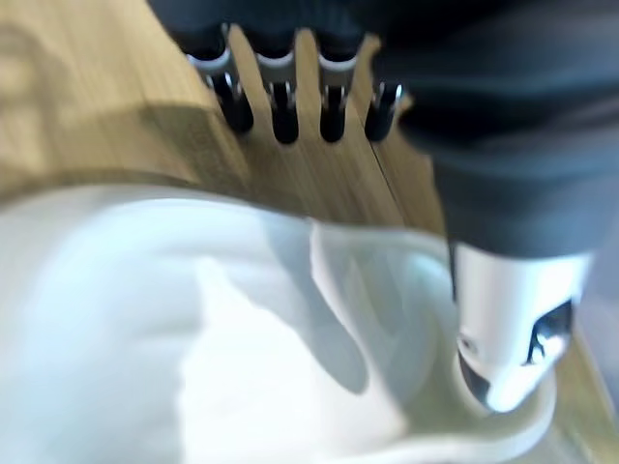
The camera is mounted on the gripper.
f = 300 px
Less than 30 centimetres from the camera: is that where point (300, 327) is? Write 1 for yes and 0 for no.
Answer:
1
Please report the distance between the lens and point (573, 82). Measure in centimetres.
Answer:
The camera is 4.4 centimetres from point (573, 82).
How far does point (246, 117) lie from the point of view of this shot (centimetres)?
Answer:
I'd say 18.3 centimetres.
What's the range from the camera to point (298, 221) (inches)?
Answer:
Around 6.5 inches.
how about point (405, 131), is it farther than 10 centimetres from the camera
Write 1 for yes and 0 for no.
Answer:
0
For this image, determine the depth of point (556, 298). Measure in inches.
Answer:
Roughly 2.7 inches.
